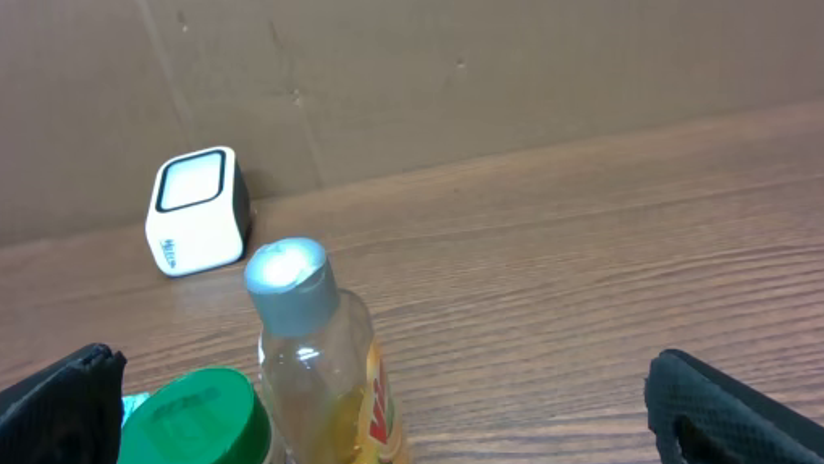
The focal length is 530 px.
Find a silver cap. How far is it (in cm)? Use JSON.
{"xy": [290, 275], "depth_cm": 18.4}
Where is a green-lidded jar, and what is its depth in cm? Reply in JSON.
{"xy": [199, 432], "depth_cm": 23.3}
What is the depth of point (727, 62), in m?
0.564
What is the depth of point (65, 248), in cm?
67.1
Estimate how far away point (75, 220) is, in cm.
71.5
